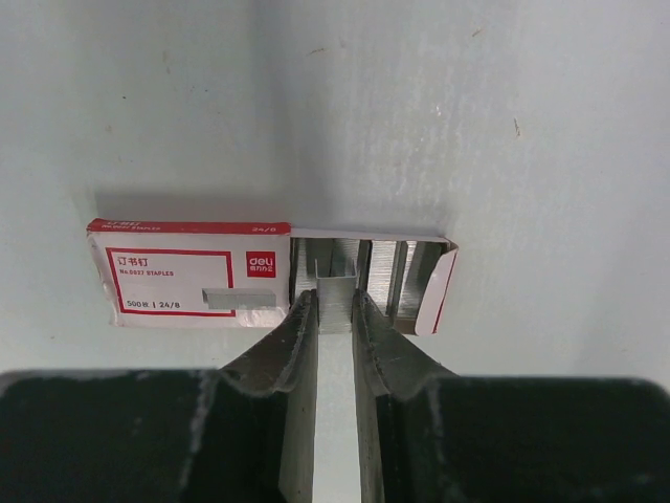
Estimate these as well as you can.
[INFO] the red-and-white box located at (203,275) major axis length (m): 0.063
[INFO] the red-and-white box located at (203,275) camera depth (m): 0.138
